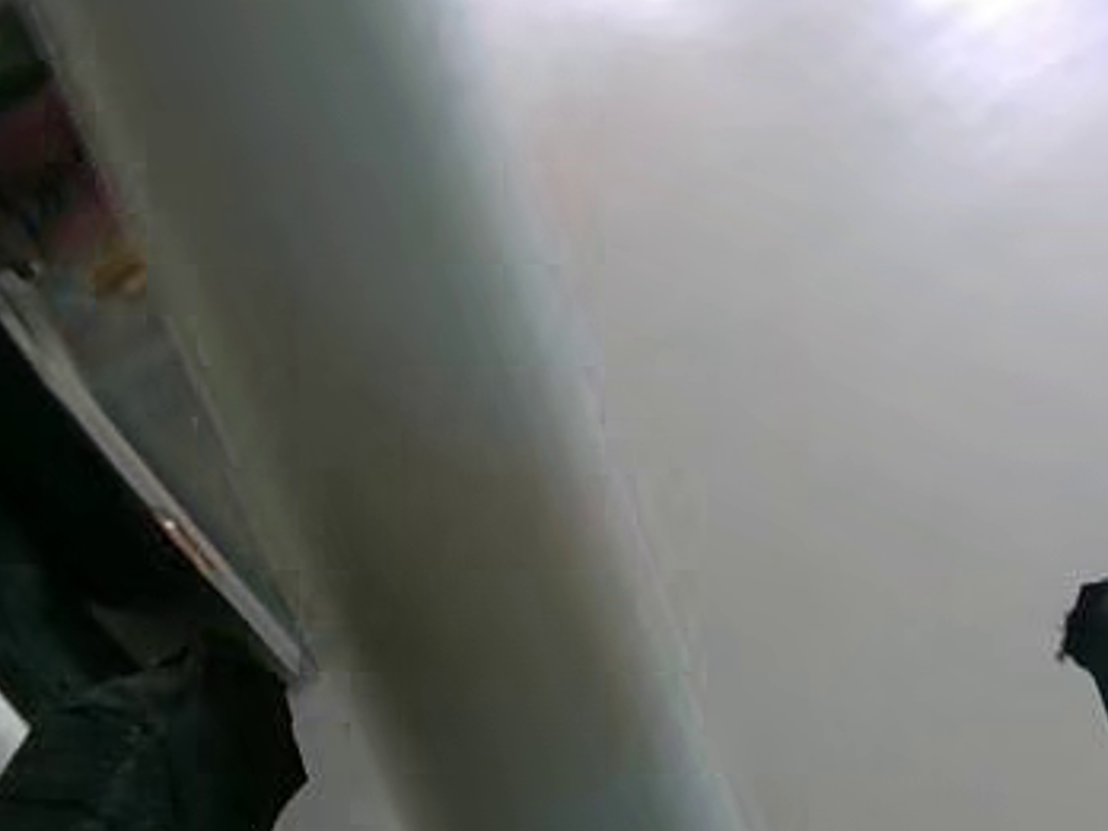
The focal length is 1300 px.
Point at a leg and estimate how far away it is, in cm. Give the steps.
Pixel: (383, 485)
Endpoints: (302, 567), (592, 450)
Size in the image = √((592 − 302)² + (567 − 450)²) = 313 px
True size ≈ 2.3 cm
Distance from the camera = focal length × true size / size in the image = 1300 × 2.3 / 313 = 9.6 cm
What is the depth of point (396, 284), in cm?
8.6
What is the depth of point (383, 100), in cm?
8.4
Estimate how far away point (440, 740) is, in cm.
9.9
